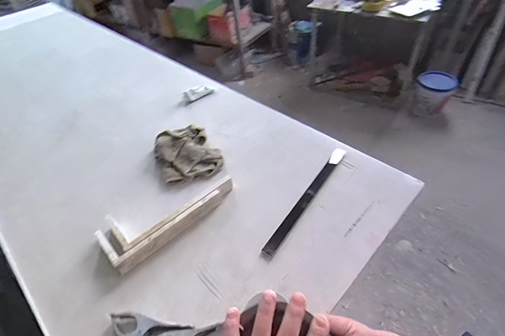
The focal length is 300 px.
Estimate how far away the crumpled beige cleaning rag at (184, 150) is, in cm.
89.0
